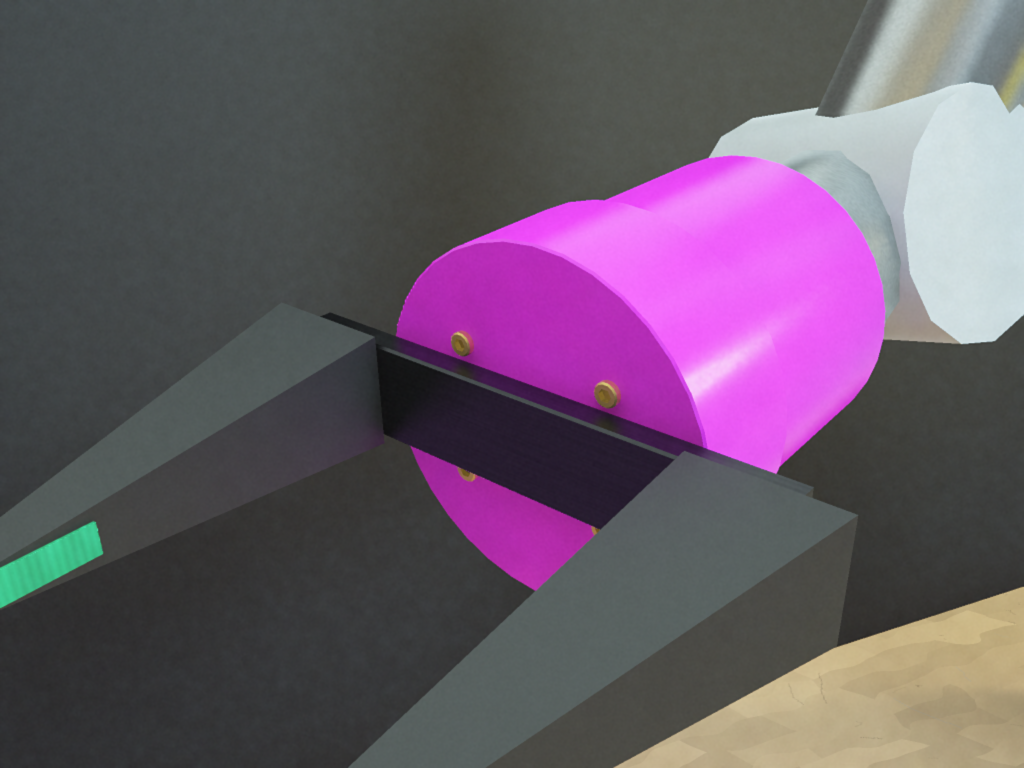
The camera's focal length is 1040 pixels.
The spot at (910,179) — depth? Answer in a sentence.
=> The camera is 10.0 inches from the spot at (910,179).
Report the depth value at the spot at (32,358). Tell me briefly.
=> Depth: 15.3 inches.
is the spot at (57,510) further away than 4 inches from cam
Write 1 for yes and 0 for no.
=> 1
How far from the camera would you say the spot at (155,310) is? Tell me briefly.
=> Estimated at 16.2 inches.
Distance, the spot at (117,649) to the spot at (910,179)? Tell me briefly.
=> Close to 13.4 inches.
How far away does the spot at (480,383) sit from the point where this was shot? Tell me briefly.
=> 7.6 inches or so.
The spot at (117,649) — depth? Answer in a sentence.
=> I'd estimate 16.4 inches.
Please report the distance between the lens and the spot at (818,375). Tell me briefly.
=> Roughly 8.2 inches.
